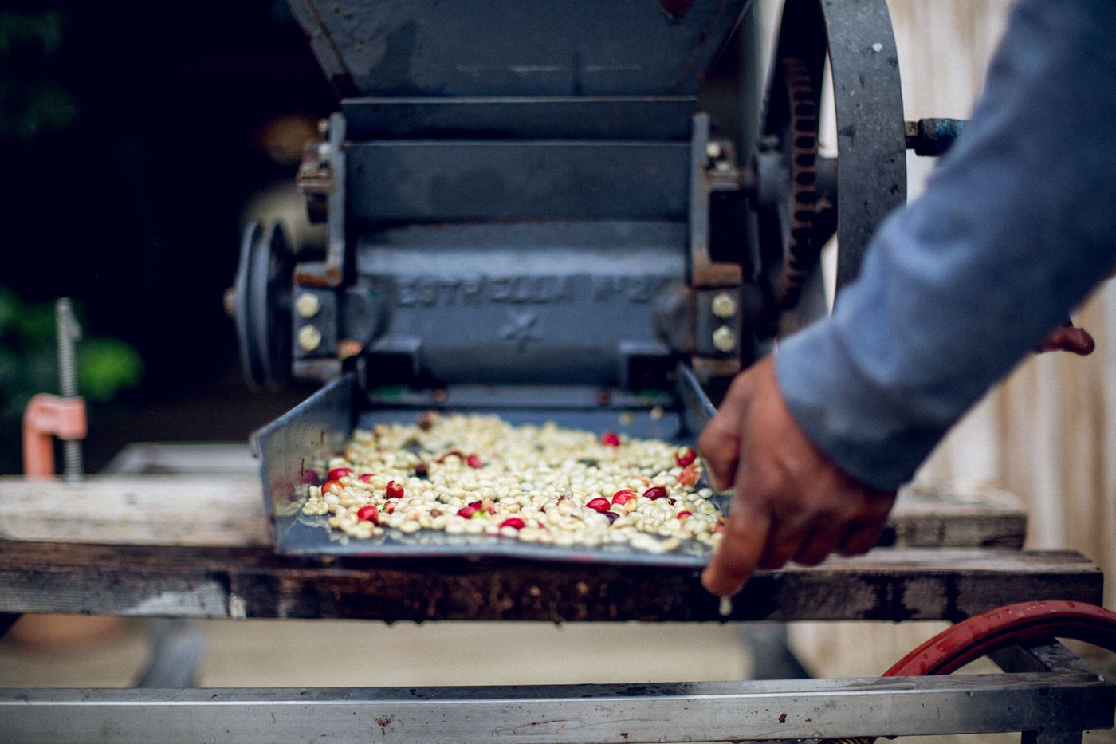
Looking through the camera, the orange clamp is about 1.03 meters away.
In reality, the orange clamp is 0.06 meters wide.
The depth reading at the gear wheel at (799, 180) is 0.79 meters.
